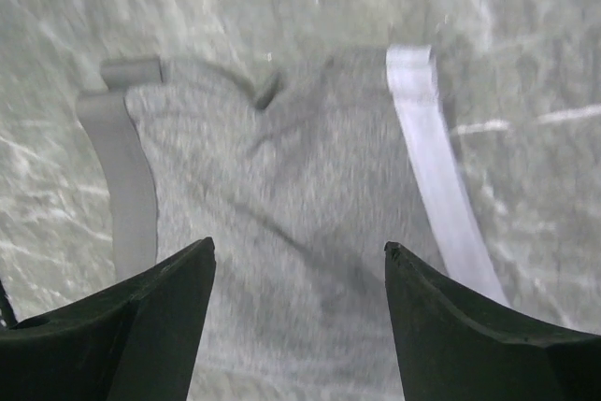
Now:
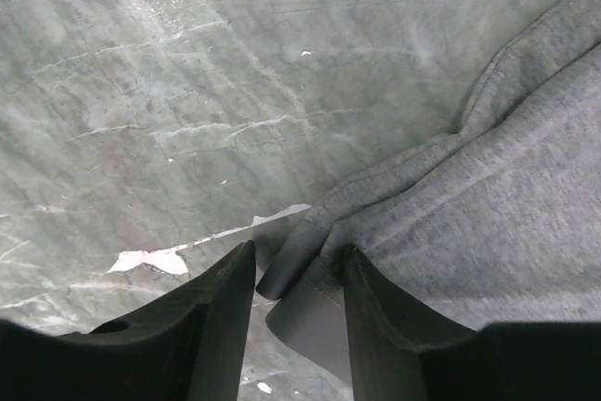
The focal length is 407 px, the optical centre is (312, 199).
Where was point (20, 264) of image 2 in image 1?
[50, 162]
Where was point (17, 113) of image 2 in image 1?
[85, 58]
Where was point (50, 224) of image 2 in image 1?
[80, 137]
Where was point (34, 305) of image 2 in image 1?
[48, 197]
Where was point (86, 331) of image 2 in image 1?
[78, 227]
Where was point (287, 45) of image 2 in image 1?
[256, 50]
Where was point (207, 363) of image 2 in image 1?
on the gripper
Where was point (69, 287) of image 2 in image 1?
[77, 188]
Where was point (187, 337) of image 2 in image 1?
on the gripper
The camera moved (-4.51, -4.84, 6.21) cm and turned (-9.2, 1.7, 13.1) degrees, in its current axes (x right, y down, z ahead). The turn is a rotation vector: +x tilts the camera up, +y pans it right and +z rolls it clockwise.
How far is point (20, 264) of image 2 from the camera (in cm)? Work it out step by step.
In image 1: (50, 162)
Lens distortion: small
Corrected for the turn = (50, 162) rotated by (9.2, -1.7, -13.1) degrees = (19, 159)
Parallax in y = 159 - 264 = -105 px
Pixels from centre = 159 - 199 = -40 px
Depth = (focal length × move down - pixels from centre × move ahead) / parallax = (407 × (-4.84) - (-40) × 6.21) / (-105) = (-1969.88 - (-248.4)) / (-105) = -1721.48 / (-105) = 16.4 cm
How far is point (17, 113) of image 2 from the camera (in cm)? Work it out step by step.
In image 1: (85, 58)
Lens distortion: small
Corrected for the turn = (85, 58) rotated by (9.2, -1.7, -13.1) degrees = (18, 40)
Parallax in y = 40 - 113 = -73 px
Pixels from centre = 40 - 199 = -159 px
Depth = (focal length × move down - pixels from centre × move ahead) / parallax = (407 × (-4.84) - (-159) × 6.21) / (-73) = (-1969.88 - (-987.39)) / (-73) = -982.49 / (-73) = 13.5 cm
